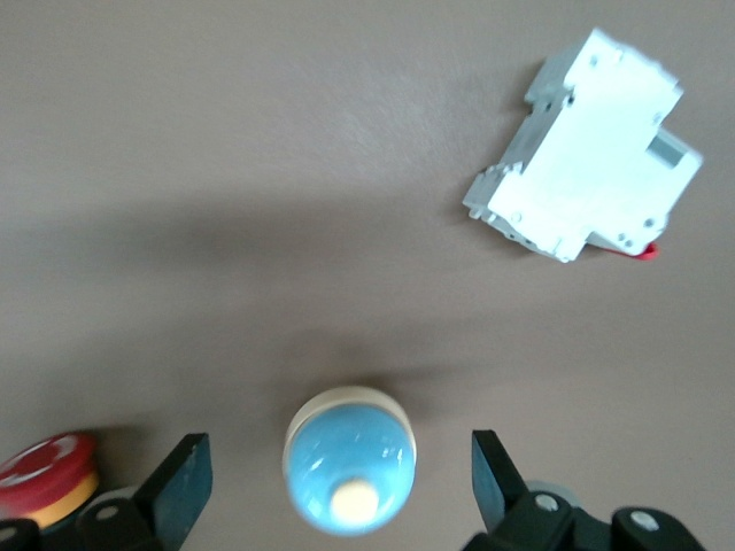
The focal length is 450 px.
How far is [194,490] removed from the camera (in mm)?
134

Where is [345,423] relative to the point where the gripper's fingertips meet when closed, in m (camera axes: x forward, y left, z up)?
(0.032, 0.000, -0.005)

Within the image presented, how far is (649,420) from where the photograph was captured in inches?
9.22

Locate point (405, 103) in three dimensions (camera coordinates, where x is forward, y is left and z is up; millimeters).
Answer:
(189, -15, 74)

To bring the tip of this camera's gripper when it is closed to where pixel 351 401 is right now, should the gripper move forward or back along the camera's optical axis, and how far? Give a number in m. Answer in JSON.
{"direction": "forward", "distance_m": 0.044}

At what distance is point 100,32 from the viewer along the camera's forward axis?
174 mm

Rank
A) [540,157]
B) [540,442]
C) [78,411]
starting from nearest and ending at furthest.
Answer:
[540,157]
[78,411]
[540,442]

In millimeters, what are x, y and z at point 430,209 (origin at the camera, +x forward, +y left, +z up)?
(200, -27, 31)

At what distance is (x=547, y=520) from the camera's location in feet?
0.319

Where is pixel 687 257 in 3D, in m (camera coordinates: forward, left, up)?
(0.216, -0.156, 0.010)

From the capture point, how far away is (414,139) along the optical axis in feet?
0.633

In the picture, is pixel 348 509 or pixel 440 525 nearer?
pixel 348 509

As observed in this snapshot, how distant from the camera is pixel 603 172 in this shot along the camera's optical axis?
168 millimetres

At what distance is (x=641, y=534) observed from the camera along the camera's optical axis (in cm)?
9.1

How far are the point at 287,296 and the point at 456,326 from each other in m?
0.081

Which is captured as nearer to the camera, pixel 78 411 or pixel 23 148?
pixel 23 148

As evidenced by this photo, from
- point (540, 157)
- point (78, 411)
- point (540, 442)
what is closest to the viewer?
point (540, 157)

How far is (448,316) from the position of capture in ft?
0.696

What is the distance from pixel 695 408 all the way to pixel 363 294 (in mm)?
189

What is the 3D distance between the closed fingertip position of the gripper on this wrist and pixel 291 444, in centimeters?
5.1

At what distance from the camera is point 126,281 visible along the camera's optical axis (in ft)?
0.641

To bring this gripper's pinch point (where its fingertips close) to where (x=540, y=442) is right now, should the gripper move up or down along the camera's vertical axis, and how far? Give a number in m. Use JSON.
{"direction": "down", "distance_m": 0.027}

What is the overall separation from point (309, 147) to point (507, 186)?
0.274 ft

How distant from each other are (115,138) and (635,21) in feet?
0.745

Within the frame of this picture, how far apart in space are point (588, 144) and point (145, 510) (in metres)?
0.184

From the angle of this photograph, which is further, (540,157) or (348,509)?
(348,509)

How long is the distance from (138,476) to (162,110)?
0.172m
